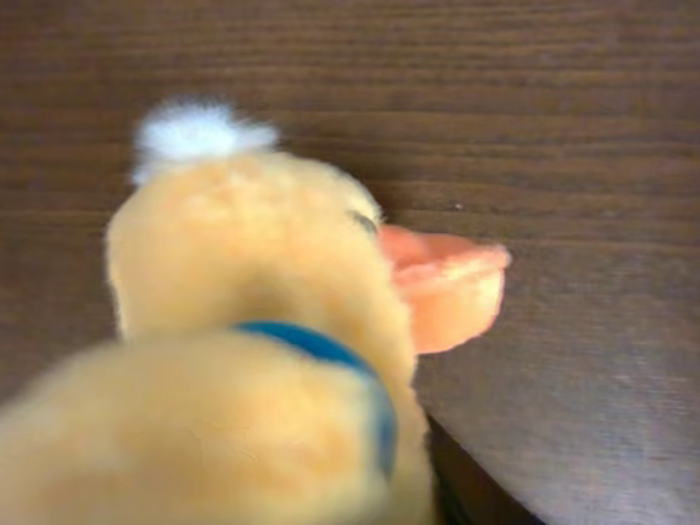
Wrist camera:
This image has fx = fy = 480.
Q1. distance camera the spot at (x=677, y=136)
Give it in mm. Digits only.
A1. 124

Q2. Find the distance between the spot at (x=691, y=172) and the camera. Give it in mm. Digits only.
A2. 124

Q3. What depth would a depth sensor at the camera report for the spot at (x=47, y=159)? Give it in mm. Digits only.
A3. 136

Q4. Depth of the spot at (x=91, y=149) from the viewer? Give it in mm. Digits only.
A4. 135

